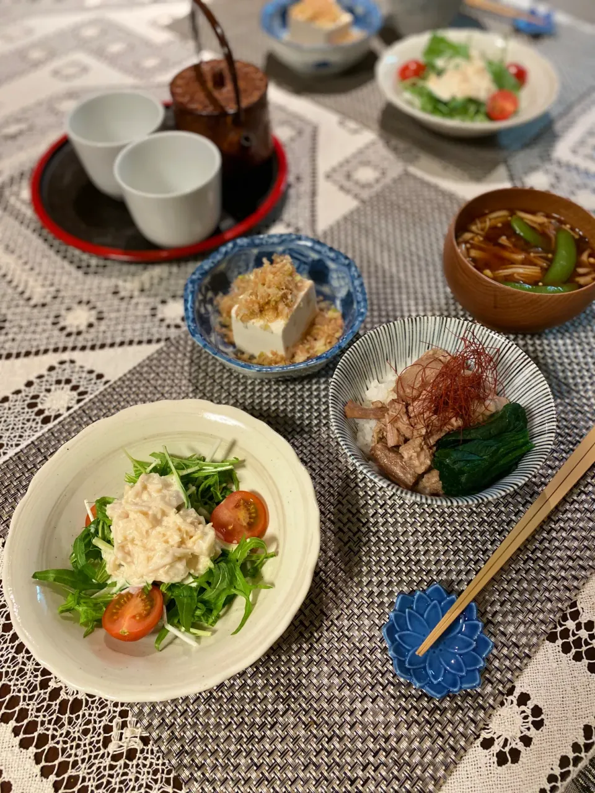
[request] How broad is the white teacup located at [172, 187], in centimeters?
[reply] Side to side, the width of the white teacup located at [172, 187] is about 8.9 cm.
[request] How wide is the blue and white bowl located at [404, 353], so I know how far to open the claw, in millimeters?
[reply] The blue and white bowl located at [404, 353] is approximately 119 mm in width.
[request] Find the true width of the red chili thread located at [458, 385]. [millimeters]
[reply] The real width of the red chili thread located at [458, 385] is roughly 42 mm.
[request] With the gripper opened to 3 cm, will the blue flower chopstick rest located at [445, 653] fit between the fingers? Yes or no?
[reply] No
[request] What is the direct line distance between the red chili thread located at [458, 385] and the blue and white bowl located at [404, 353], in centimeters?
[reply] distance from the red chili thread located at [458, 385] to the blue and white bowl located at [404, 353] is roughly 5.8 cm
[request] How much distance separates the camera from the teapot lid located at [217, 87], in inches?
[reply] The camera sees the teapot lid located at [217, 87] at a depth of 23.6 in.
